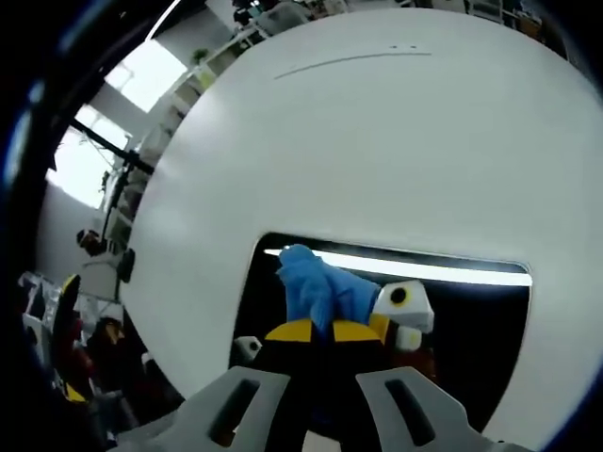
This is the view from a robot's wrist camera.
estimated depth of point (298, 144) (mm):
204
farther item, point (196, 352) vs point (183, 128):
point (183, 128)
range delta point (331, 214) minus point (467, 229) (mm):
49
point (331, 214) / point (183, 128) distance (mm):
625
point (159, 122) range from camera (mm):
2794
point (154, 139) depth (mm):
2837
